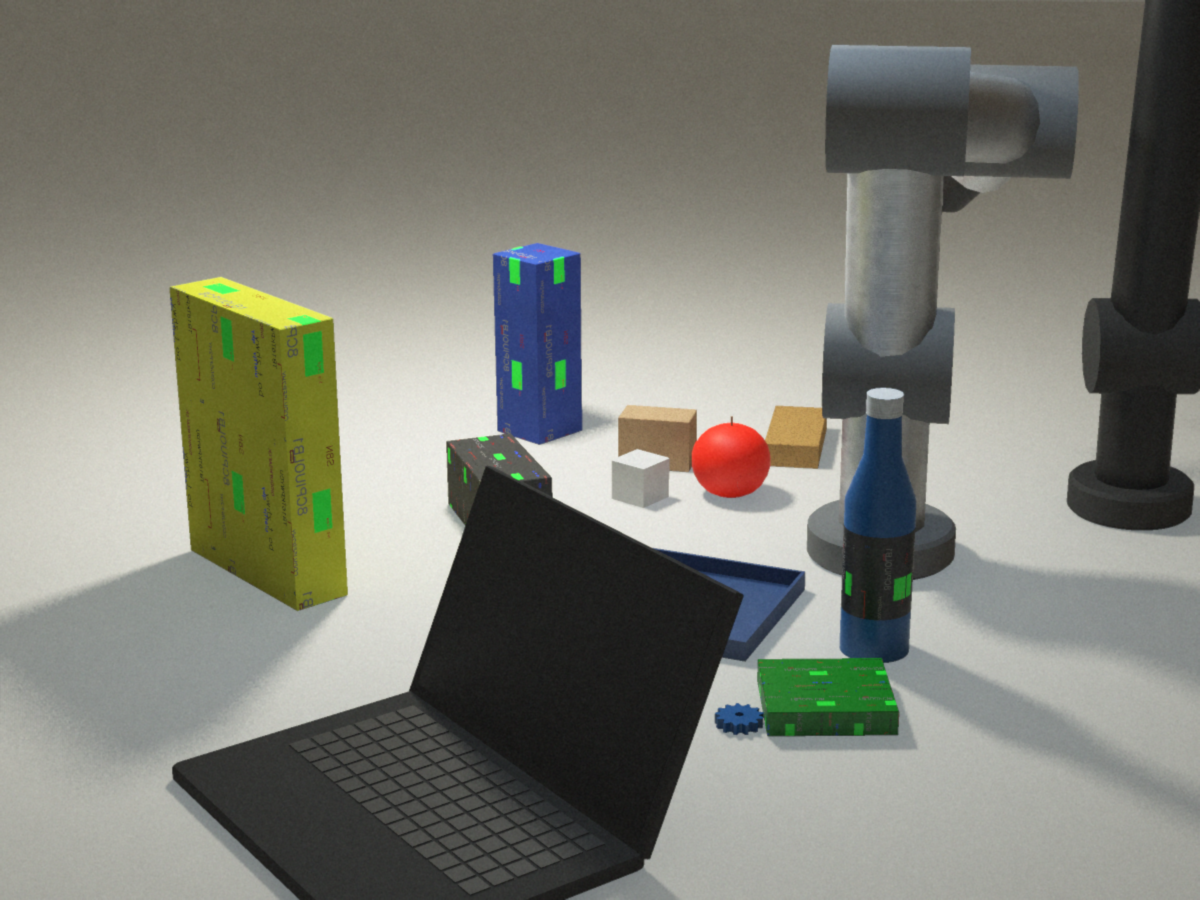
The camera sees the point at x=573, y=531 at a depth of 1.50 m.
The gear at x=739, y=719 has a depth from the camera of 1.57 m.
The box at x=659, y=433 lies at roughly 2.12 m from the camera.
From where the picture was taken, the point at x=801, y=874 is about 1.37 m away.
